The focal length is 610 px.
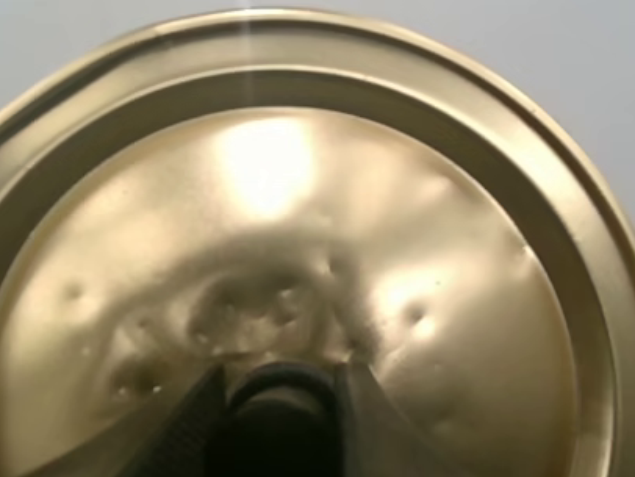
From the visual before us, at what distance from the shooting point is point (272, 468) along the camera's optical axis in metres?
0.11

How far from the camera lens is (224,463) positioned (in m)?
0.12

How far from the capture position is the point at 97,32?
0.28 metres

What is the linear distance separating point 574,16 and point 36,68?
25.5cm

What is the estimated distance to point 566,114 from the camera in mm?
280

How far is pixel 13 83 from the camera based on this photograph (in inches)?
11.16

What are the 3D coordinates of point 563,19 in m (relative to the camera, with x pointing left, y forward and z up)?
(-0.119, 0.286, 0.106)

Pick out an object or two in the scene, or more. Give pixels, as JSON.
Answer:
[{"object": "lid", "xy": [460, 255]}]

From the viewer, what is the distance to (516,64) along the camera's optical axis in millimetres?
283

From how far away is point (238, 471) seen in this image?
0.12 metres

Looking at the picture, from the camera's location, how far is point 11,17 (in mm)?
286

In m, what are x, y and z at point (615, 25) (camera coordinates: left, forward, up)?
(-0.144, 0.286, 0.103)
